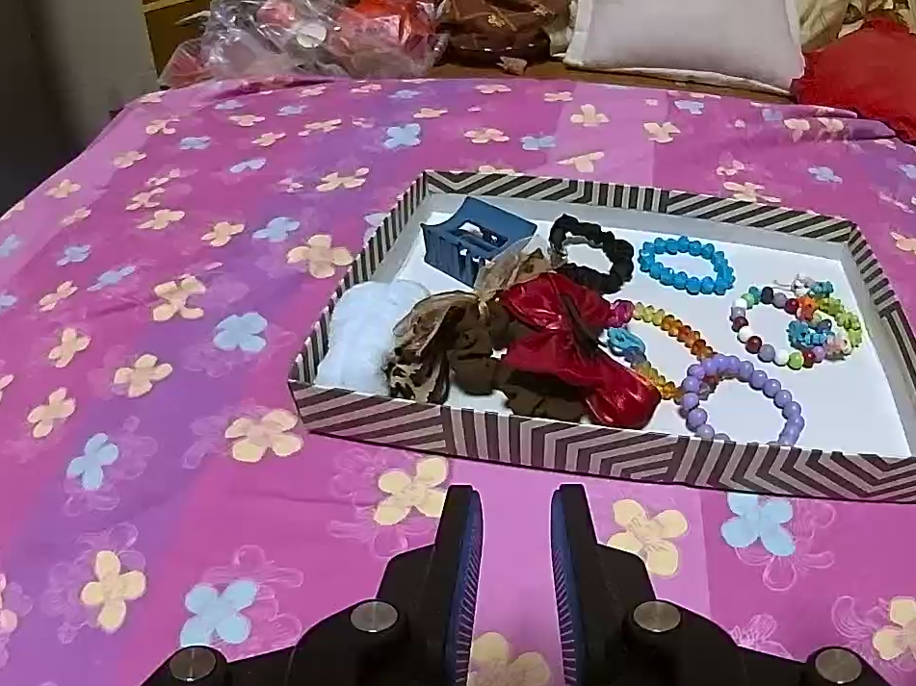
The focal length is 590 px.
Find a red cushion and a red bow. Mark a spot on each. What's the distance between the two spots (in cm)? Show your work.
Red cushion: pixel (879, 71), depth ~ 70.6 cm
Red bow: pixel (563, 315), depth ~ 31.1 cm
Gap across the image ~ 66.3 cm
Depth gap = 70.6 - 31.1 = 39.5 cm
Distance = sqrt(gap across the image**2 + depth gap**2) = sqrt(66.3**2 + 39.5**2) = 77.2 cm
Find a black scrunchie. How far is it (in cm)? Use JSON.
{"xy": [568, 232], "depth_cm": 40.3}
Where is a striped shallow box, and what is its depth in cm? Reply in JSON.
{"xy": [424, 427], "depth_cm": 26.6}
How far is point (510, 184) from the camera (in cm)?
42.3
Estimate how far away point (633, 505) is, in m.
0.261
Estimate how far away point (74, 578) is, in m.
0.216
